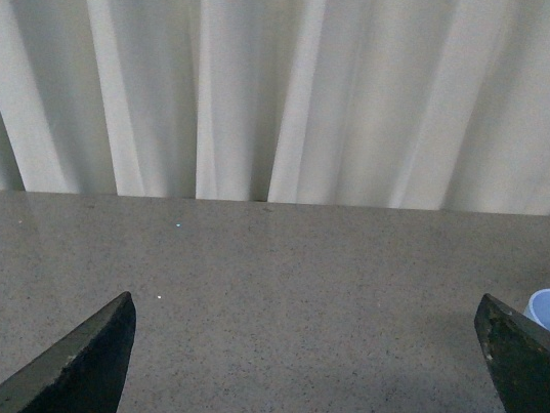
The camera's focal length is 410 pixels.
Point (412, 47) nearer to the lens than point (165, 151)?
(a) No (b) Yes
b
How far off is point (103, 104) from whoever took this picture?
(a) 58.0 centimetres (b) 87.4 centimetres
a
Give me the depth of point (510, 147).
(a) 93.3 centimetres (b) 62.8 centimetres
b
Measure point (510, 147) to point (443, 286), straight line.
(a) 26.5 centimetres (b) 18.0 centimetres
a
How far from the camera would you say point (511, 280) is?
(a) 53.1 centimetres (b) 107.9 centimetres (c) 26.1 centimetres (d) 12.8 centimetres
a
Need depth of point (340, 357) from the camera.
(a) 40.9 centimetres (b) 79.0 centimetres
a
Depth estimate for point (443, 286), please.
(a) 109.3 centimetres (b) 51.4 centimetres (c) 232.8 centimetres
b
